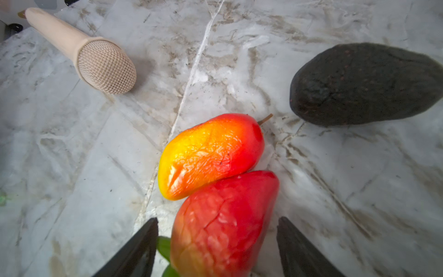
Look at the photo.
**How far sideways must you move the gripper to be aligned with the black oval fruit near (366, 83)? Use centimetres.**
right by 9.0

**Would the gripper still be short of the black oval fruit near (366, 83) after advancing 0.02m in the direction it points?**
Yep

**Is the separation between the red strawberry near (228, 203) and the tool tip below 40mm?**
Yep

